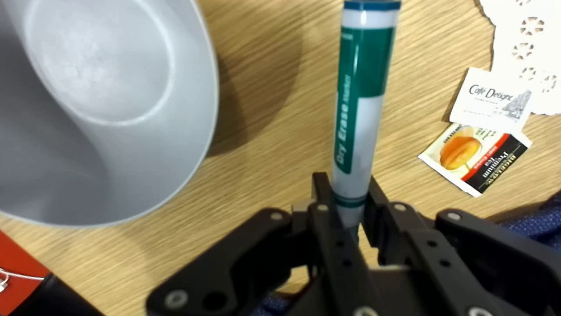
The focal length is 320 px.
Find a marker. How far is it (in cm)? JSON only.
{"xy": [359, 109], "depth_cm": 11.4}
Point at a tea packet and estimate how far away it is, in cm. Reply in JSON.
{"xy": [473, 158], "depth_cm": 24.7}
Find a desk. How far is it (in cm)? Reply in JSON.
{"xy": [262, 184], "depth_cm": 25.7}
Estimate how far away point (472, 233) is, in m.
0.11
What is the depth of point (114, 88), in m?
0.22
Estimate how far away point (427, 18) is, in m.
0.20
